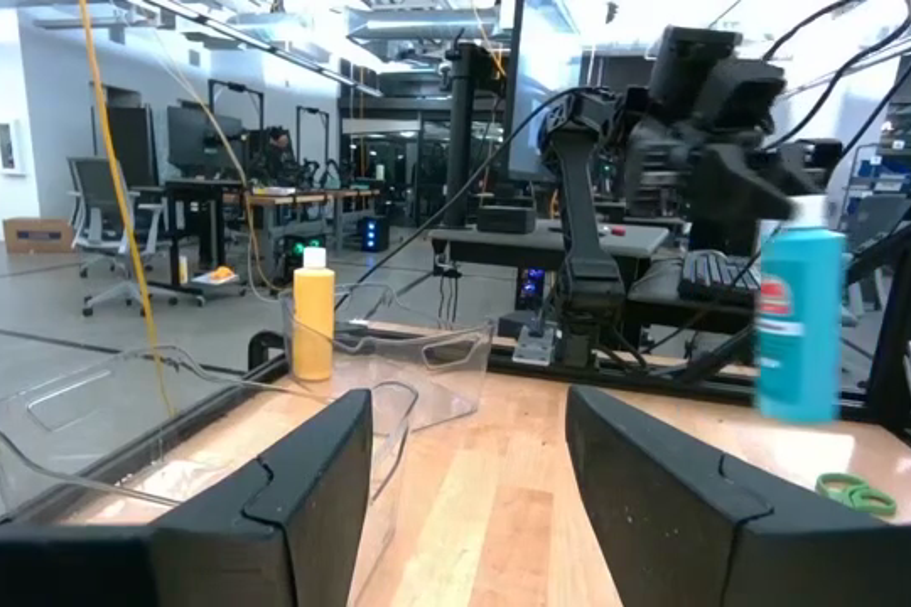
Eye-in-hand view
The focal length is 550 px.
Question: Quick one: lateral offset from the jaws to the light blue bottle at (x=798, y=322)? A rough figure will do.
Answer: 26 centimetres to the right

Question: How far forward is the light blue bottle at (x=798, y=322), measured from the fingertips along where the gripper points? A rough figure will do.
Answer: 26 centimetres

